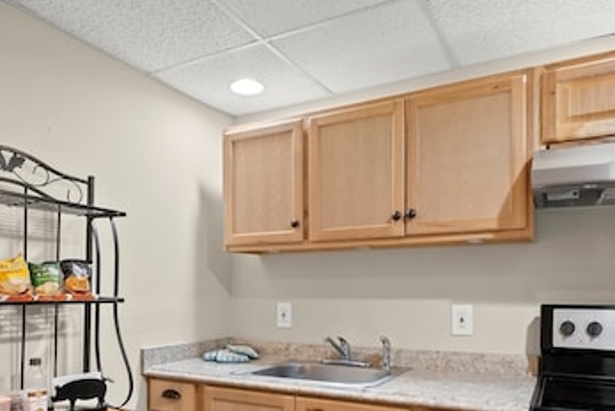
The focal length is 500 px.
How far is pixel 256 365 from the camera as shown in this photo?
7.85 ft

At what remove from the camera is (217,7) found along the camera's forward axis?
6.27ft

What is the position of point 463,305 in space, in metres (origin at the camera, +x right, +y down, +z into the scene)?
(0.70, 0.46, 2.27)

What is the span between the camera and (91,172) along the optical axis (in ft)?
6.87

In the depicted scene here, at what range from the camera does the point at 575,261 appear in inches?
82.7

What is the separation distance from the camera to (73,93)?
2071 mm

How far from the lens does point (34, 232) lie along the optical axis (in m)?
1.84

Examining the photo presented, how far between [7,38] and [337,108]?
1.31 meters

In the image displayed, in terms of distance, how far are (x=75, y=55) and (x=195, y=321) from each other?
1357 mm

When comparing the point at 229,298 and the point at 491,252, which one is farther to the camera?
the point at 229,298

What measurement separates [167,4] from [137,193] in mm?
840

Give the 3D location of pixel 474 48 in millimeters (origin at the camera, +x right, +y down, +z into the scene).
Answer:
(707, -655, 2288)

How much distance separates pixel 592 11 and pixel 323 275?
157 centimetres

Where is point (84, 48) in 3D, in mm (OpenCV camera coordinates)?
(-930, -637, 2140)

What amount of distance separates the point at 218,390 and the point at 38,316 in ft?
2.53

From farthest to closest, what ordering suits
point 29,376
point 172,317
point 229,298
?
point 229,298, point 172,317, point 29,376

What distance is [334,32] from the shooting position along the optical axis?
211 centimetres

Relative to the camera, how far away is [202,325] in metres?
2.63

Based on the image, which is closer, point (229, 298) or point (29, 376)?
point (29, 376)

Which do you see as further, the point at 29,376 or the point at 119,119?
the point at 119,119

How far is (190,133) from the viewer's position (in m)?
2.70

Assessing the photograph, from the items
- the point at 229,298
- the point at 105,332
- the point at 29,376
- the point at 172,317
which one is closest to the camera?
the point at 29,376

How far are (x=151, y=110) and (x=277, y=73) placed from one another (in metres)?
0.63
